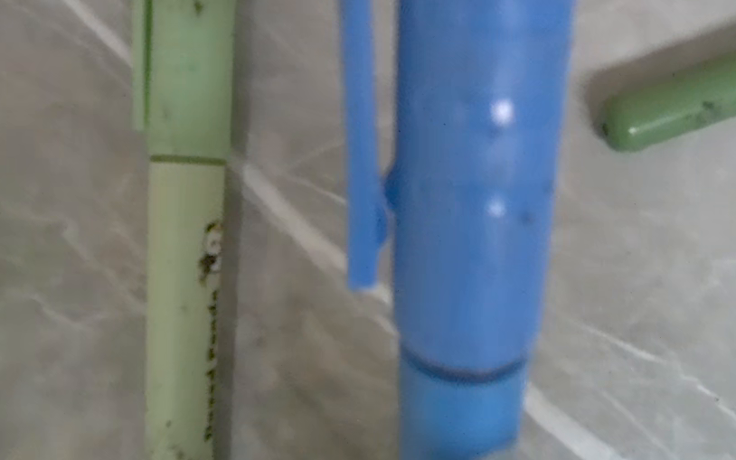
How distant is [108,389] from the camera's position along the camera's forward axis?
0.380 ft

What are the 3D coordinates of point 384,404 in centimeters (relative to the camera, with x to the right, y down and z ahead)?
(0.4, 3.0, 11.3)

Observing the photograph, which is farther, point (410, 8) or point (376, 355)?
point (376, 355)

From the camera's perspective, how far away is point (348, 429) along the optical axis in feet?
0.37

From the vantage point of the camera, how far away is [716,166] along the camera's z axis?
0.358ft

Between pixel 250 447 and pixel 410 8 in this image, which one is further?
pixel 250 447

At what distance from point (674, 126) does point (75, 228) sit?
0.354ft

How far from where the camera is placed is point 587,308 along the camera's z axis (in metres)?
0.11

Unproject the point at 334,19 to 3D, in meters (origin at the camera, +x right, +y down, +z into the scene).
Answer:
(-0.005, -0.036, 0.112)

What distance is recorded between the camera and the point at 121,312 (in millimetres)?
115

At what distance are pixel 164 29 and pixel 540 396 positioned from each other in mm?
89

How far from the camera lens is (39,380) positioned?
0.381 feet

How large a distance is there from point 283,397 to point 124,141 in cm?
5.2

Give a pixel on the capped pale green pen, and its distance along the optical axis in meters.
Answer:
(187, 230), 0.103 meters

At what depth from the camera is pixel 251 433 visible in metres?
0.12

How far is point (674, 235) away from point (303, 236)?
0.229ft

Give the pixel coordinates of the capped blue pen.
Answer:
(473, 89)

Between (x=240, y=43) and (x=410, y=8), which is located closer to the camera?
(x=410, y=8)

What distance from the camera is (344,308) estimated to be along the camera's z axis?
0.11 meters
